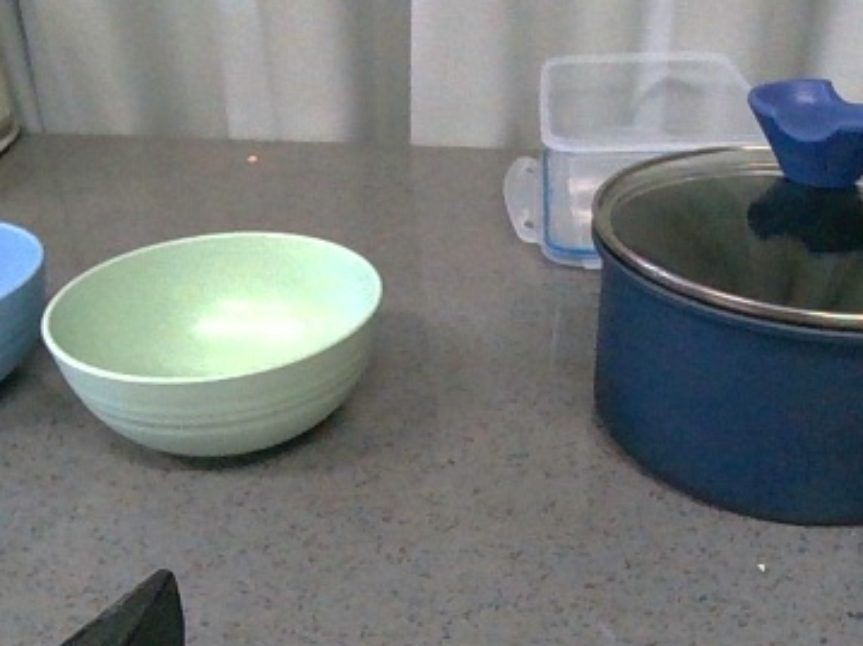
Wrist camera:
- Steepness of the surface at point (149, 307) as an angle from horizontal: 65°
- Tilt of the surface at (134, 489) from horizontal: 0°
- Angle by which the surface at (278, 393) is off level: 78°
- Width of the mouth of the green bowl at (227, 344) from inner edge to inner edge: 121 millimeters
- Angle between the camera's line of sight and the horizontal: 27°
